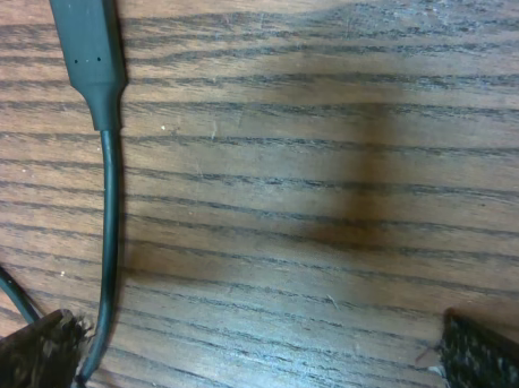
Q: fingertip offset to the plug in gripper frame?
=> To land the fingertips on the plug, translate the gripper 4.6 centimeters to the left, 6.8 centimeters up and 2.8 centimeters forward.
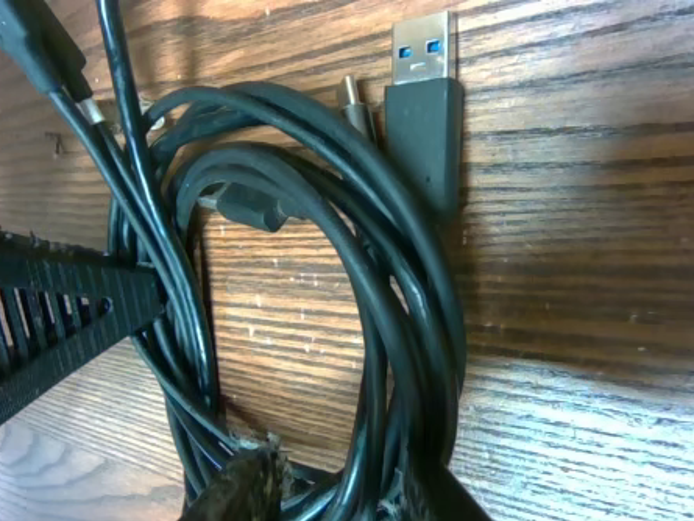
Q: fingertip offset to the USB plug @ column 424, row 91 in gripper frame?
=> To land the fingertips on the USB plug @ column 424, row 91, translate the gripper 1.5 centimeters to the right, 6.3 centimeters up and 3.5 centimeters forward.
